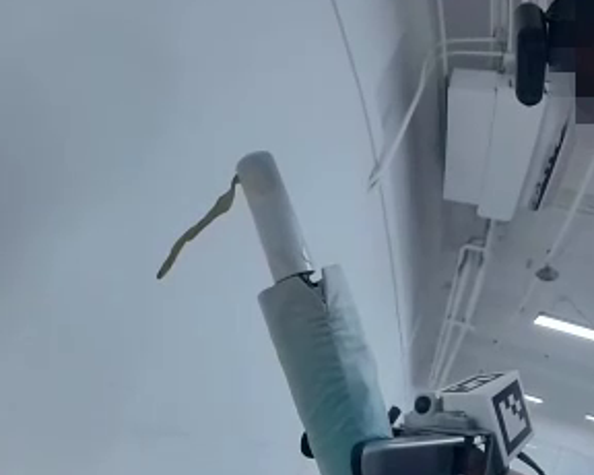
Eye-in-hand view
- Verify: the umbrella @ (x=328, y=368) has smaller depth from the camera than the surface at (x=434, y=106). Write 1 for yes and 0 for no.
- 1
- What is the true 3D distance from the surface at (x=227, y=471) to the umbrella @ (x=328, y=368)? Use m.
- 0.74 m.
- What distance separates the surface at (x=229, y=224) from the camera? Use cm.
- 62 cm.
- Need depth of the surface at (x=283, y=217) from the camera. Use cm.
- 23 cm.
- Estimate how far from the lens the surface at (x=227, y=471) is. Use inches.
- 26 in.
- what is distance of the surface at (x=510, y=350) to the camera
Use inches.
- 189 in.
